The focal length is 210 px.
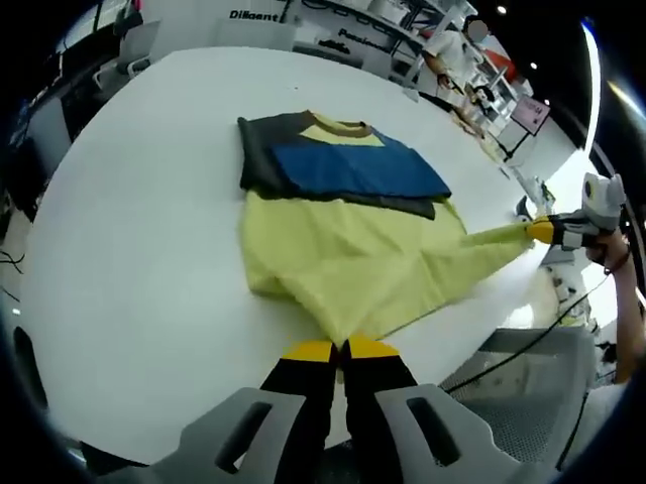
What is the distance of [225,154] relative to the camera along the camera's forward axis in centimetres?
22.7

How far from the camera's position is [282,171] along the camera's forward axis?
8.96 inches

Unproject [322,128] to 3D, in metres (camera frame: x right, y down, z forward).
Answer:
(-0.009, -0.189, 0.322)

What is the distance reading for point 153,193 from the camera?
0.168 meters

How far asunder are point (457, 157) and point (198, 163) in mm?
694

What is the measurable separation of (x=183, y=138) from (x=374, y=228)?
11.13 inches

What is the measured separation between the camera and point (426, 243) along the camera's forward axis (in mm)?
267

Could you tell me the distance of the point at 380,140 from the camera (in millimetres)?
371

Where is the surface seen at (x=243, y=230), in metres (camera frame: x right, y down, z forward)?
(-0.077, -0.011, 0.185)

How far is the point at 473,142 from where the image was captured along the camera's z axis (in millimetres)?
947

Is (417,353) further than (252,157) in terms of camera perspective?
No

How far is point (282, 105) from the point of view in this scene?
337 millimetres

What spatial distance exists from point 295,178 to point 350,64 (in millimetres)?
2133

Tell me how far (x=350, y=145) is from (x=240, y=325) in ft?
0.976

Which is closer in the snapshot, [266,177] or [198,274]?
[198,274]

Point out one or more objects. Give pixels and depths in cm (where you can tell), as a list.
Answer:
- white table [131,252]
- shirt [343,252]: 21.1 cm

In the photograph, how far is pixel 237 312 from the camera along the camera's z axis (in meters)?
0.151

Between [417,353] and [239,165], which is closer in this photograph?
[417,353]
